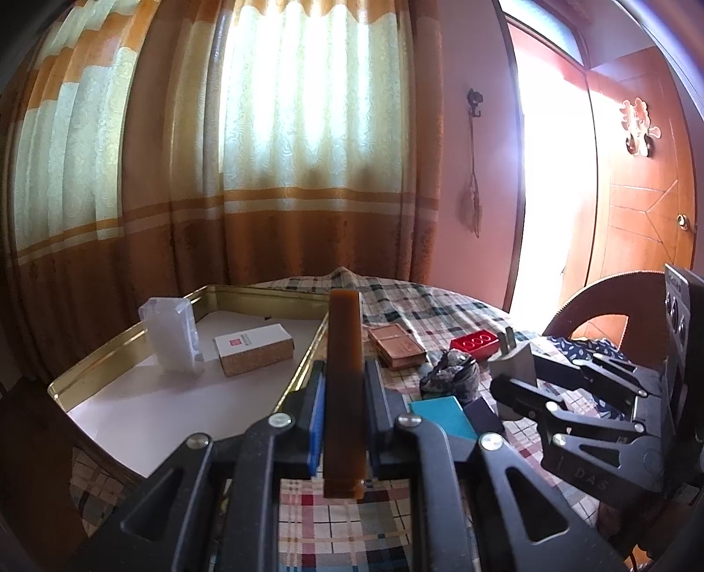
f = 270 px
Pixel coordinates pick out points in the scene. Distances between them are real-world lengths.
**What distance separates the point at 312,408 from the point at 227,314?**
approx. 32.0 cm

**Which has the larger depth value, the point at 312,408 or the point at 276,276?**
the point at 276,276

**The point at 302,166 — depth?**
approx. 68.3 cm

